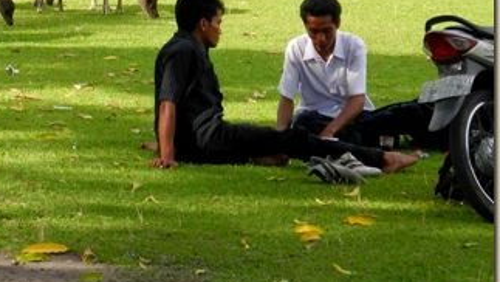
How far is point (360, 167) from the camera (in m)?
9.95
